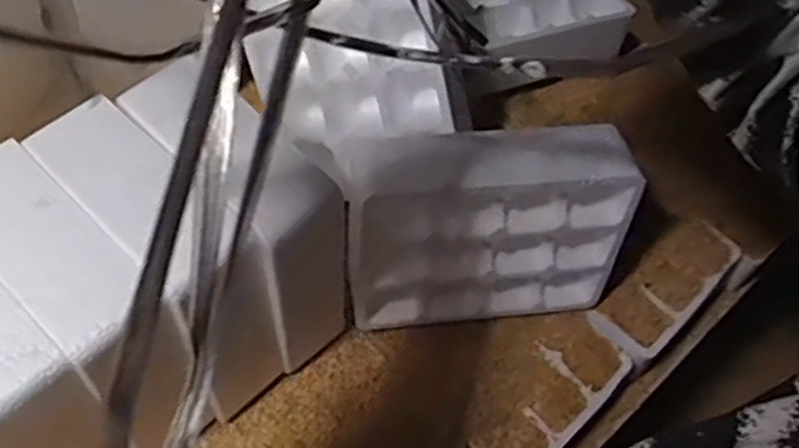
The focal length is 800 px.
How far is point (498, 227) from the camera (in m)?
0.702
